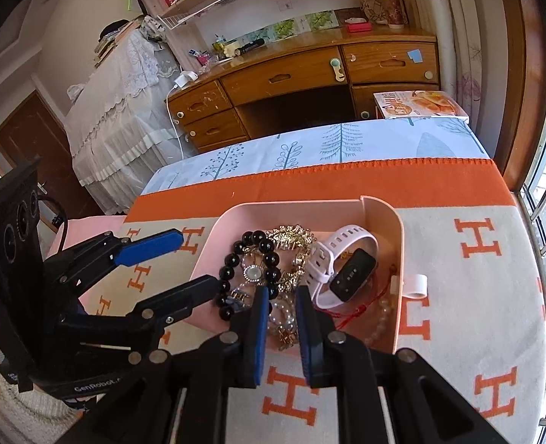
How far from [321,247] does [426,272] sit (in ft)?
0.35

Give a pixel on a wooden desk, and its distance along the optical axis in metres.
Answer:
(299, 81), 0.739 metres

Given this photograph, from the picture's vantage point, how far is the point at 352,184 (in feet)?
0.83

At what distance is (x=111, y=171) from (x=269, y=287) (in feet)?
5.47

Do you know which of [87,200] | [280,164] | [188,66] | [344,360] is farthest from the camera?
[87,200]

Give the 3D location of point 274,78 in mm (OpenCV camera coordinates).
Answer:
(1, -544, 758)

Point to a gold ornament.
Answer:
[291, 236]

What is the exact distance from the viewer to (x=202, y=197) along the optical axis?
35.6 centimetres

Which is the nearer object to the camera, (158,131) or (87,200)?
(158,131)

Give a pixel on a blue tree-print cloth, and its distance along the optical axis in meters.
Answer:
[337,145], 0.311 meters

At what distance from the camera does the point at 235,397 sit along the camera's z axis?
159 millimetres

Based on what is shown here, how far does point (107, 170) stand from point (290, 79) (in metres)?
1.40

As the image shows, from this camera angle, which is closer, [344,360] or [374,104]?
[344,360]

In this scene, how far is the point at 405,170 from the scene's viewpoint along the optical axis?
0.24 metres

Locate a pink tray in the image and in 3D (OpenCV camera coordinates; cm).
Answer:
[399, 236], at (9.3, 1.0, 15.1)

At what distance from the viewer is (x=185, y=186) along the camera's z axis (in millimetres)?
402

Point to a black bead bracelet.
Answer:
(242,270)

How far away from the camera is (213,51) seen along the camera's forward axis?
106.7 centimetres

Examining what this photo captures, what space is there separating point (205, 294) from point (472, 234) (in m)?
0.23

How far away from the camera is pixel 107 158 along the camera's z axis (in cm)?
125.9

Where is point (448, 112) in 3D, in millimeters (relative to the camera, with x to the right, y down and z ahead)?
(442, -287, 413)

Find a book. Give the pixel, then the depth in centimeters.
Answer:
[420,104], 46.7 centimeters

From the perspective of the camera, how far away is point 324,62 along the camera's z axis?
2.129 ft
